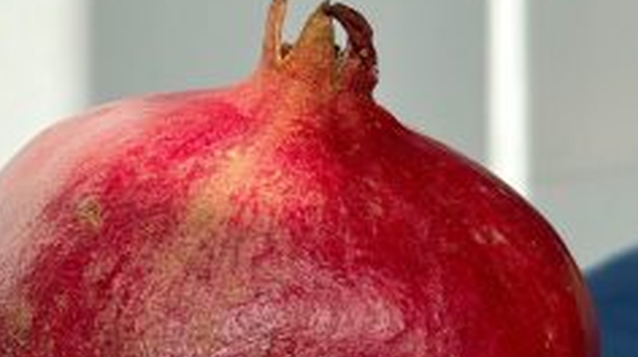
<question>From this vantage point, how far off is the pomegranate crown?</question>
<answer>It's 0.384 metres away.</answer>
